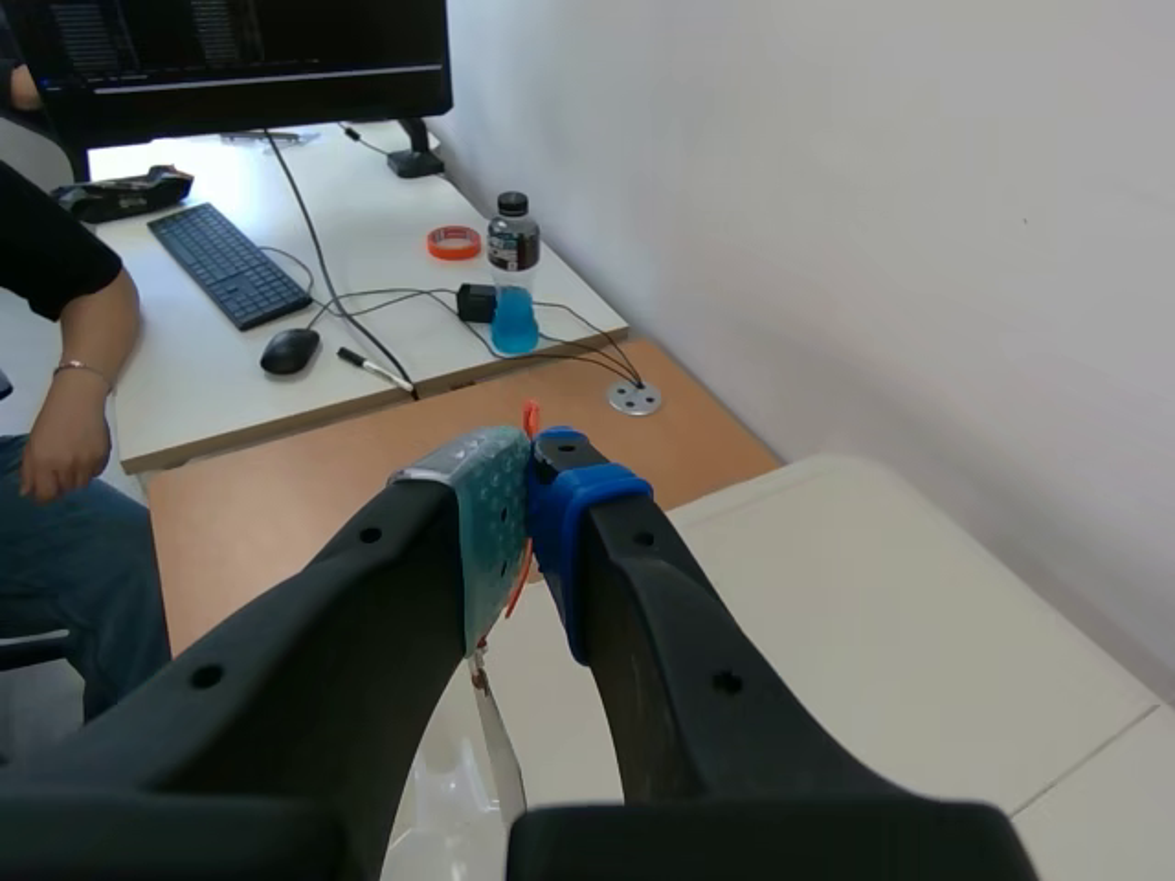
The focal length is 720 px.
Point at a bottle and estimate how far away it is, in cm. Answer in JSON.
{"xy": [516, 239], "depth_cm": 91.8}
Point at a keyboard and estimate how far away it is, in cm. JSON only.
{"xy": [213, 252], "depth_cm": 116.7}
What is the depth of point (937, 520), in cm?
54.9
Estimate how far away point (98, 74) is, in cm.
102.3
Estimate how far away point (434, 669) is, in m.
0.10
